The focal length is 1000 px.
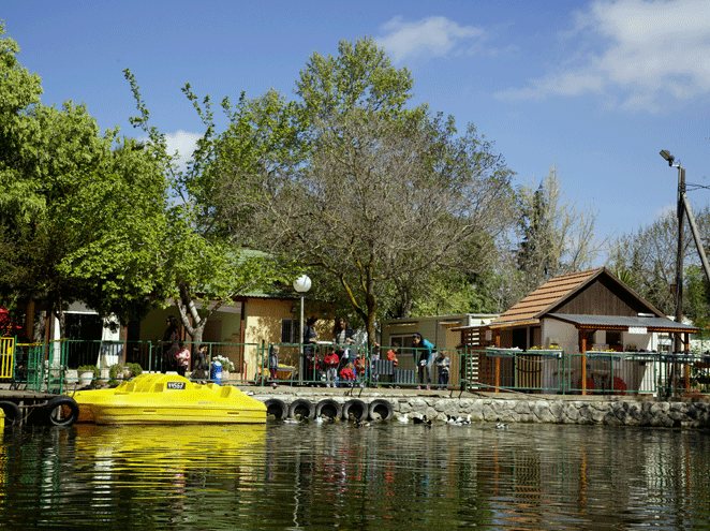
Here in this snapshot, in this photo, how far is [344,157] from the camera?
118 ft

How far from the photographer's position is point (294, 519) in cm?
962

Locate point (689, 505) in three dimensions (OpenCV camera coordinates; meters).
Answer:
(3.84, 2.76, 11.49)

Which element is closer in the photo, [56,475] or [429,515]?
[429,515]

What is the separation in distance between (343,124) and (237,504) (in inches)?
1164

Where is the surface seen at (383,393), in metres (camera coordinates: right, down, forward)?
(0.78, 3.52, 27.58)

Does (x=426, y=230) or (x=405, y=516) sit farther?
(x=426, y=230)

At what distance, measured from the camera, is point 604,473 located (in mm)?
14977

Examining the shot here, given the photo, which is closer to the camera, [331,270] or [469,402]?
[469,402]

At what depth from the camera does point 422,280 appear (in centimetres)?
4131

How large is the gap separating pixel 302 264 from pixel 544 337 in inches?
371

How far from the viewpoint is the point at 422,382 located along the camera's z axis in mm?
29719

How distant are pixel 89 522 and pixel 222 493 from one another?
2.35 m

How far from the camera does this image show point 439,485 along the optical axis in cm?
1280

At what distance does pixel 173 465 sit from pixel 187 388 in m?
9.00

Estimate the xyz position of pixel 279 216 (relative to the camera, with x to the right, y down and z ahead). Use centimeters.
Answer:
(-266, -174, 3525)

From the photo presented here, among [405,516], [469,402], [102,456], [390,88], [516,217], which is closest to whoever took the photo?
[405,516]

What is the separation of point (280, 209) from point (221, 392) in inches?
530

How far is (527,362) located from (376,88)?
1037 inches

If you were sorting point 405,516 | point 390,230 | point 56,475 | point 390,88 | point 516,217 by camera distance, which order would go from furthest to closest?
point 390,88 → point 516,217 → point 390,230 → point 56,475 → point 405,516

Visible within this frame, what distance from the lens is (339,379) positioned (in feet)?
93.4

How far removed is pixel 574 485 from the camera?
13289mm

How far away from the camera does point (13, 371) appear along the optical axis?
25.3 metres
